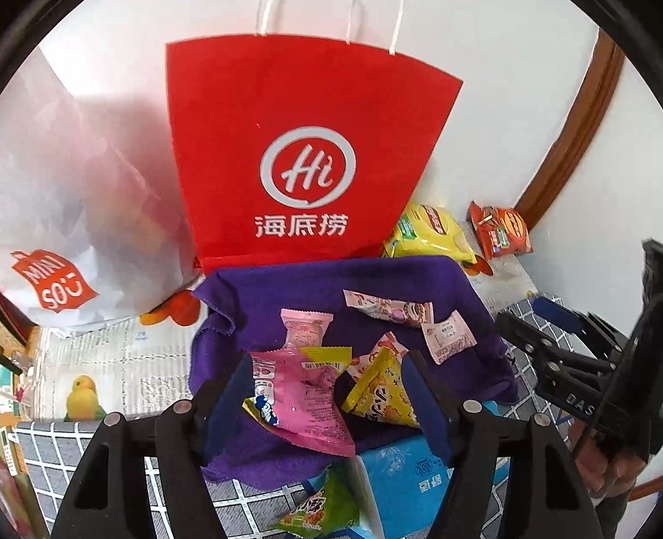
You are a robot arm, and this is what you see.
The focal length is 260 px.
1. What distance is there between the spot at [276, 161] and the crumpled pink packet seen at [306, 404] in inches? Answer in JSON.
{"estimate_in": 8}
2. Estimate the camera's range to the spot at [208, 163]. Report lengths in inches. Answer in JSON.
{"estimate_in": 7}
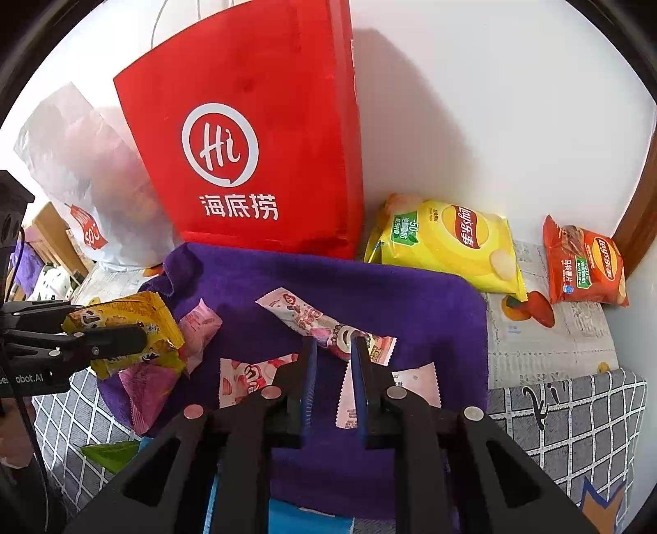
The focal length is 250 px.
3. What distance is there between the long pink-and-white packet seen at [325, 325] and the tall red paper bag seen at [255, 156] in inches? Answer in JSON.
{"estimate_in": 6}
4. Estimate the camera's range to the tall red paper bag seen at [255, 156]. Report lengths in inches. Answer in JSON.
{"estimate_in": 7}
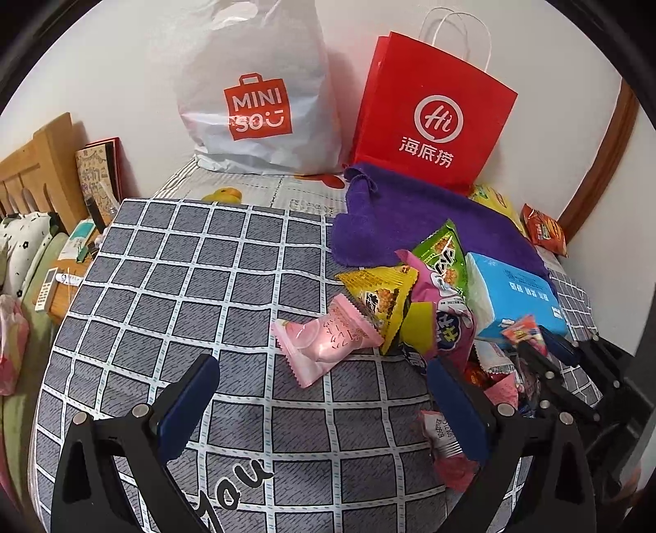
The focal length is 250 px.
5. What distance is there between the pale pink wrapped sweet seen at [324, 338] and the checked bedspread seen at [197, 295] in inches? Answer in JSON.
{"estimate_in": 5}
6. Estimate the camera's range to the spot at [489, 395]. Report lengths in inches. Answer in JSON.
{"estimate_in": 6}
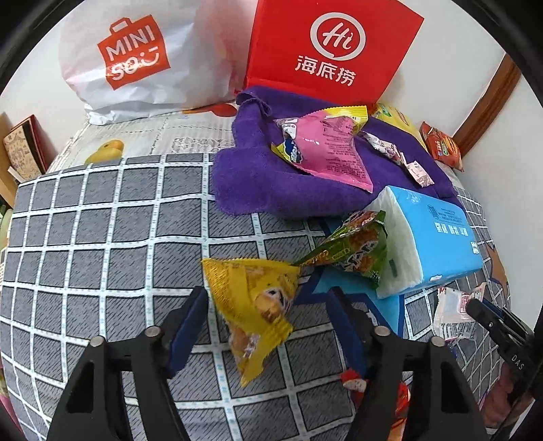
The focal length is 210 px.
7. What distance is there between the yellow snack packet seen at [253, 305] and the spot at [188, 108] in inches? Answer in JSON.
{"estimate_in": 12}
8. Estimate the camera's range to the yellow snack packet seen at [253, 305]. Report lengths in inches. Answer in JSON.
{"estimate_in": 3}
